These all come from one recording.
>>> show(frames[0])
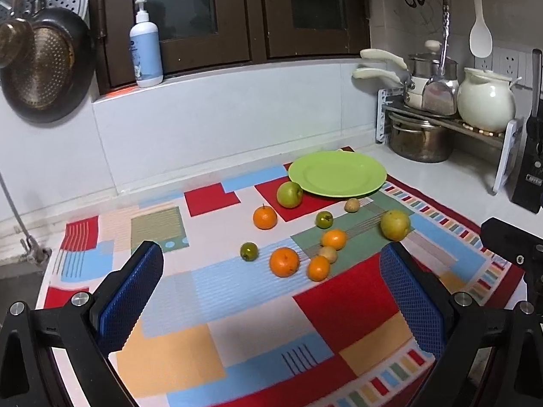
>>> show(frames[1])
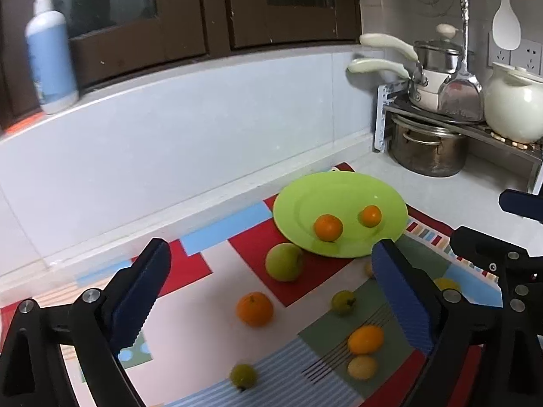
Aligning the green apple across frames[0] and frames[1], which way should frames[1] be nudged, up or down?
up
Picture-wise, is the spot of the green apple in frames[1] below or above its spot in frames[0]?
below
